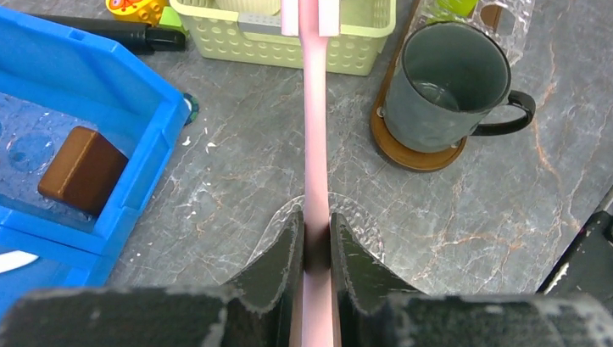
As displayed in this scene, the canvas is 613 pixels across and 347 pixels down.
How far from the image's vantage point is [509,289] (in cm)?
33.9

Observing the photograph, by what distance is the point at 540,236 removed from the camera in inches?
14.11

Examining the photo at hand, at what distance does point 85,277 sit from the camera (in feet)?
0.921

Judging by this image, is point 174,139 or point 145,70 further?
point 174,139

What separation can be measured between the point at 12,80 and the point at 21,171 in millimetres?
161

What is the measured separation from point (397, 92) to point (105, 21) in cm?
31.4

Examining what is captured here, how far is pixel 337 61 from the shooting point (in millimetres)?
389

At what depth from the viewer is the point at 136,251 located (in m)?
0.342

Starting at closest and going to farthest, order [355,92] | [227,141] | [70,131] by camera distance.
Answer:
[70,131]
[227,141]
[355,92]

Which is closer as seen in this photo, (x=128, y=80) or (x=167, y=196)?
(x=128, y=80)

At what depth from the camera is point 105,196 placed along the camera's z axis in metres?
0.326

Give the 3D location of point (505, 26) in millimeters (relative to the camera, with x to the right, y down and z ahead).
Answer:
(176, -130, 315)

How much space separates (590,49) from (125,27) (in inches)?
21.70

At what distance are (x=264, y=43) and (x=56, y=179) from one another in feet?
0.718

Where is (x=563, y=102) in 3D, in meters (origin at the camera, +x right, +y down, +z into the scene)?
(0.303, -0.084, 0.415)

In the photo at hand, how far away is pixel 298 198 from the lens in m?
0.362

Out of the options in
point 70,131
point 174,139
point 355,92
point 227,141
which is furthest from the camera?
point 355,92

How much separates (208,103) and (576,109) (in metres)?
0.421

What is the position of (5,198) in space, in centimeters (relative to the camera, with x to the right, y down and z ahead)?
(-22.6, 1.9, 28.3)

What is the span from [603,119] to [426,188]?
0.787 feet

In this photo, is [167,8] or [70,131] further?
[167,8]

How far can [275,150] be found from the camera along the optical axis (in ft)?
1.250

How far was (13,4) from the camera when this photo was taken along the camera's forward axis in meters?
0.432
